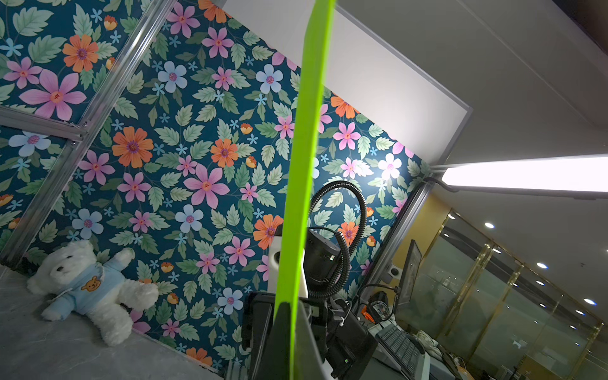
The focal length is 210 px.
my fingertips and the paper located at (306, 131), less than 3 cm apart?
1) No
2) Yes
1)

